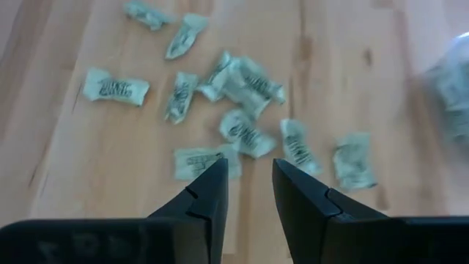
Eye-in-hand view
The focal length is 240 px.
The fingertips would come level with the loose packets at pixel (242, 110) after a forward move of 123 millimetres.
